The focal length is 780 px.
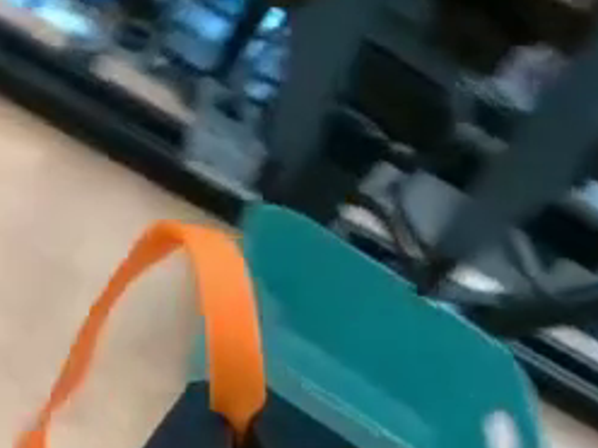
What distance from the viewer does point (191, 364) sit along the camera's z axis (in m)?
0.346

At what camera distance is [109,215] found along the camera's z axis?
0.413 meters

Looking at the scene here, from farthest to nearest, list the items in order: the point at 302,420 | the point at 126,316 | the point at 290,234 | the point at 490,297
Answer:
1. the point at 490,297
2. the point at 290,234
3. the point at 126,316
4. the point at 302,420

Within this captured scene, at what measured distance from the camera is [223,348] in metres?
0.100

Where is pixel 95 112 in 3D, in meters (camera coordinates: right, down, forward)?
(-0.124, -0.068, 0.469)

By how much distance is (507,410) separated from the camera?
381 millimetres

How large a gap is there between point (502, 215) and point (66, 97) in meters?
0.382

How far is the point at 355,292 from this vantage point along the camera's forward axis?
16.15 inches

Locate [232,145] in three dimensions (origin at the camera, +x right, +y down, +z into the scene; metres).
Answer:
(-0.047, -0.053, 0.547)

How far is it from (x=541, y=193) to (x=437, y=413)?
0.975 ft

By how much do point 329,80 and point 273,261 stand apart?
269 mm

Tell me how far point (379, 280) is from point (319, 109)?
0.920 feet

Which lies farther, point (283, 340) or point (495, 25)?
point (283, 340)

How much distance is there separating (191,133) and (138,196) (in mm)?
93

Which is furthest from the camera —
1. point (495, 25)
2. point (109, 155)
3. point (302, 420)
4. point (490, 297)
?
point (490, 297)

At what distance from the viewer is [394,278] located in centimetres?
40.4

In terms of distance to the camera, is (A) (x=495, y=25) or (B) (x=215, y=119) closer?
(A) (x=495, y=25)

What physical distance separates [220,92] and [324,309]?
267mm

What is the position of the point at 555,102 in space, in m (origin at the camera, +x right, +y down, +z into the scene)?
(0.040, -0.019, 0.138)

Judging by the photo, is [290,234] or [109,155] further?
[109,155]

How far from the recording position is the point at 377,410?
1.328ft

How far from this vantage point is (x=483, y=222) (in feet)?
0.432

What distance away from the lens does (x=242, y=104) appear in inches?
24.88
